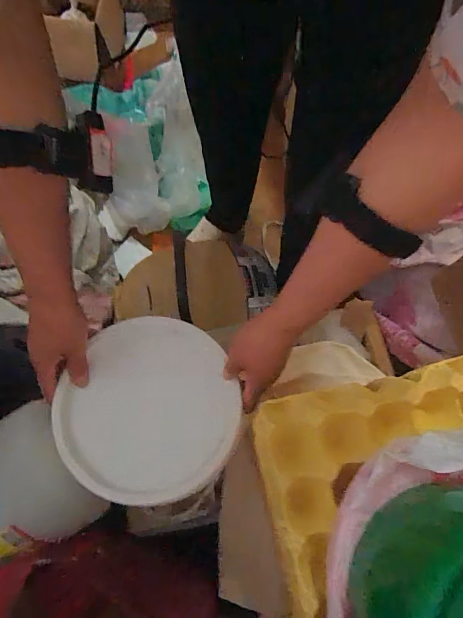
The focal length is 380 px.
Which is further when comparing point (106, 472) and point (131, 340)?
point (131, 340)

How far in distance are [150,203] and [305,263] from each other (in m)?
0.82

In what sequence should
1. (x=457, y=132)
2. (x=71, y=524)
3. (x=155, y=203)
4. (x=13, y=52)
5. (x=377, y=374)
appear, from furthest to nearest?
(x=155, y=203), (x=377, y=374), (x=71, y=524), (x=13, y=52), (x=457, y=132)

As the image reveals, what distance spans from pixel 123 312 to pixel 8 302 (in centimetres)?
22.9

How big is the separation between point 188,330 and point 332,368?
276 millimetres

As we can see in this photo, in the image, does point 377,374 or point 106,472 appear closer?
point 106,472

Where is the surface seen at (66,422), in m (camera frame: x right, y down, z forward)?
(-0.182, 0.128, 0.423)

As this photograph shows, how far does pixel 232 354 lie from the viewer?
40.3 centimetres

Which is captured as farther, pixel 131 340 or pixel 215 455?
pixel 131 340

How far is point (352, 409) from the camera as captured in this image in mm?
350

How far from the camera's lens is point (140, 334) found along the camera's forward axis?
1.526 ft

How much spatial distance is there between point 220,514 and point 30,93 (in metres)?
0.56

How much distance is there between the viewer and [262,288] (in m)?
0.85

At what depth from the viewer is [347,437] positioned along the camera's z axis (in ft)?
1.12

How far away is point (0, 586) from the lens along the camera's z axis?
39.0 cm

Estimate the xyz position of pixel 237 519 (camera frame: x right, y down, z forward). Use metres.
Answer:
(0.011, 0.335, 0.572)

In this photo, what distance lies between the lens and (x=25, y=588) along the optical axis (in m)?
0.40

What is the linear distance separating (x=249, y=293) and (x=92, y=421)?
1.566 feet

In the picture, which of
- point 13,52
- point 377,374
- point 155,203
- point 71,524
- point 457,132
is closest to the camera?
point 457,132

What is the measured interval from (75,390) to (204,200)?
2.565 ft

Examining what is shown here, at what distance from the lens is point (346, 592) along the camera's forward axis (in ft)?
0.86

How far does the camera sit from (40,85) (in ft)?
1.09

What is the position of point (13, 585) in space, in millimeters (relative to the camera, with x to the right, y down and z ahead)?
(-233, 298, 397)
